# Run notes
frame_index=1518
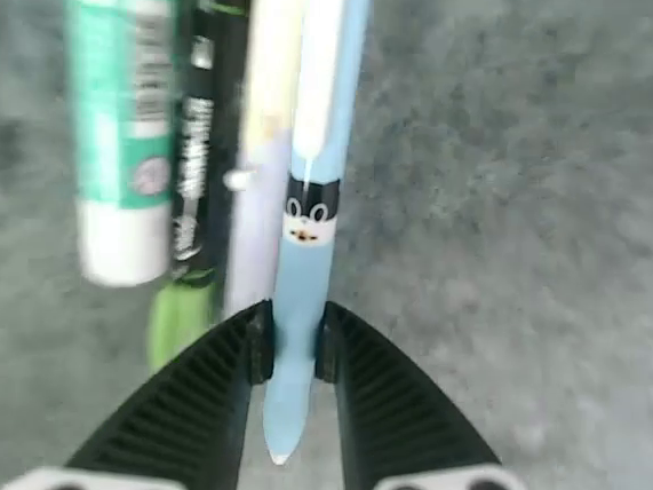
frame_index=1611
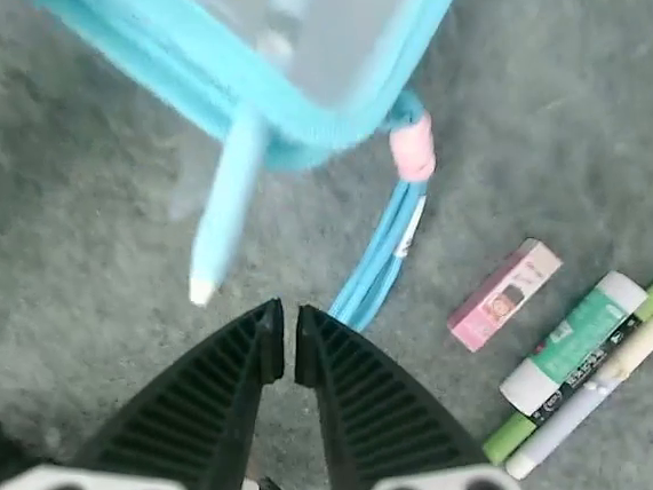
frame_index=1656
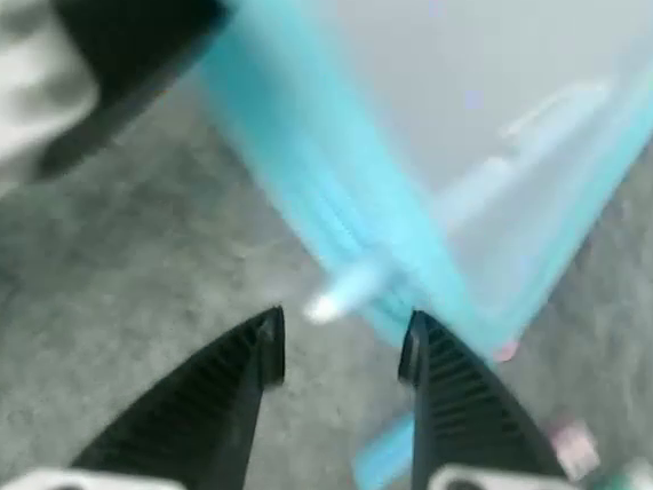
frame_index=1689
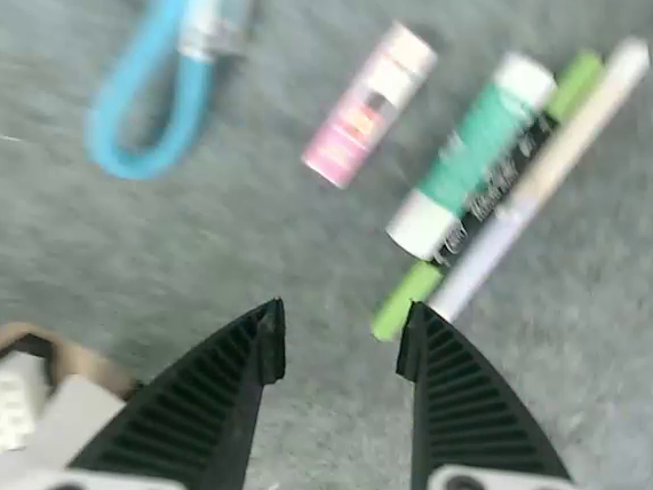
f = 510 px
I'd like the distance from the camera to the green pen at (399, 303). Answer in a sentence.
The scene depth at the green pen at (399, 303) is 22 cm.
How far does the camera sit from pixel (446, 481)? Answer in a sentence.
Measured from the camera, pixel (446, 481) is 8 cm away.
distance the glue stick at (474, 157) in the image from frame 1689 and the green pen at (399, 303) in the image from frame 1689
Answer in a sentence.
The glue stick at (474, 157) in the image from frame 1689 and the green pen at (399, 303) in the image from frame 1689 are 7 cm apart.
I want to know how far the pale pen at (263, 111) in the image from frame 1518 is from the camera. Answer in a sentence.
The camera's distance to the pale pen at (263, 111) in the image from frame 1518 comes out to 12 cm.
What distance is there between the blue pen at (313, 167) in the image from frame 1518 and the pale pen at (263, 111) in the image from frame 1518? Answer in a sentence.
As the crow flies, the blue pen at (313, 167) in the image from frame 1518 to the pale pen at (263, 111) in the image from frame 1518 is 2 cm.
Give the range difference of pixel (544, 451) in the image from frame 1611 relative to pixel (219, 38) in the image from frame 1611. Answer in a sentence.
Relative to pixel (219, 38) in the image from frame 1611, pixel (544, 451) in the image from frame 1611 is further back by 15 cm.
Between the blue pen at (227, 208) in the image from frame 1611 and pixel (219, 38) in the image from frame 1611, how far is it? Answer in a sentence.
From pixel (219, 38) in the image from frame 1611 to the blue pen at (227, 208) in the image from frame 1611 it is 4 cm.
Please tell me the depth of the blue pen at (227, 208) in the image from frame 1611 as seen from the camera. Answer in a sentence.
From where the picture was taken, the blue pen at (227, 208) in the image from frame 1611 is about 14 cm away.
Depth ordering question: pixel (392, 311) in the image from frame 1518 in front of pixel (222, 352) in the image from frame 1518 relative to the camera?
no
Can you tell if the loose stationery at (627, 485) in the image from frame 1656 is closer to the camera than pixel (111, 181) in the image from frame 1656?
no
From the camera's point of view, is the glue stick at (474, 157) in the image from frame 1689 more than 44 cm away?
no
